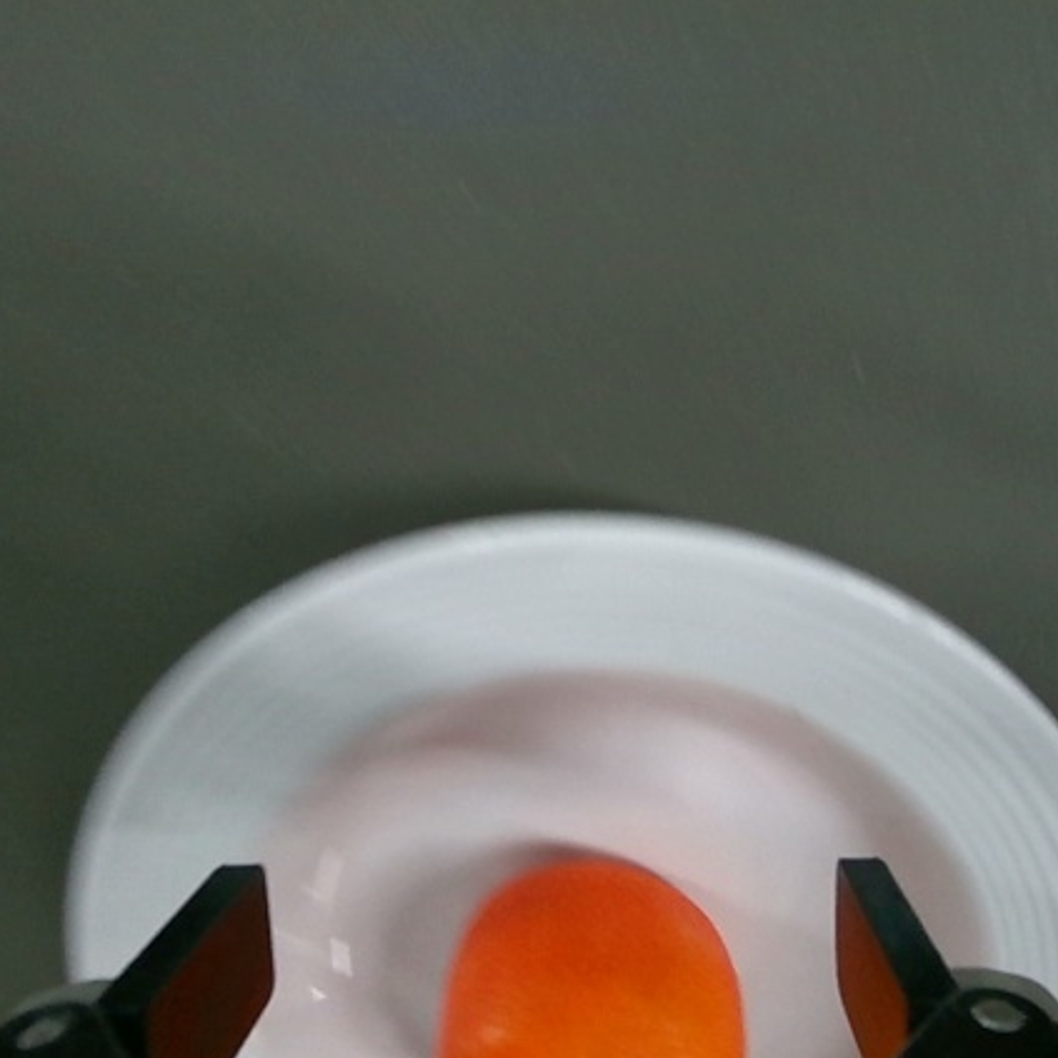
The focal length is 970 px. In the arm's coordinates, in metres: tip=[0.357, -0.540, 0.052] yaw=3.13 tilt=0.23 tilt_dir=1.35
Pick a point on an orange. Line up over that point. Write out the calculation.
Orange: at (589, 999)
Spot straight below the gripper: (577, 793)
Offset right in the picture ~ 0.005 m
Offset up in the picture ~ -0.014 m
Picture right, in the arm's axes = (cos(yaw), sin(yaw)) = (cos(3.13), sin(3.13)) = (-1.000, 0.012)
Picture up, in the arm's axes = (-sin(yaw), cos(yaw)) = (-0.012, -1.000)
Move = offset right * picture right + offset up * picture up = 0.005 * (-1.000, 0.012) + (-0.014) * (-0.012, -1.000) = (-0.005, 0.014) m
Target = tip + move = (0.357, -0.540) + (-0.005, 0.014) = (0.352, -0.526) m
Length of the move = sqrt((-0.005)**2 + 0.014**2) = 0.015 m
Already lined up (within 0.02 m)? 0.015 < 0.02, so yes
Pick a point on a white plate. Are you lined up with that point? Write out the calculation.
White plate: at (636, 624)
Spot straight below the gripper: (577, 793)
Offset right in the picture ~ 0.014 m
Offset up in the picture ~ 0.043 m
Picture right, in the arm's axes = (cos(yaw), sin(yaw)) = (cos(3.13), sin(3.13)) = (-1.000, 0.012)
Picture up, in the arm's axes = (-sin(yaw), cos(yaw)) = (-0.012, -1.000)
Move = offset right * picture right + offset up * picture up = 0.014 * (-1.000, 0.012) + 0.043 * (-0.012, -1.000) = (-0.015, -0.043) m
Target = tip + move = (0.357, -0.540) + (-0.015, -0.043) = (0.342, -0.583) m
Length of the move = sqrt((-0.015)**2 + (-0.043)**2) = 0.046 m
Lined up (within 0.02 m)? 0.046 >= 0.02, so no
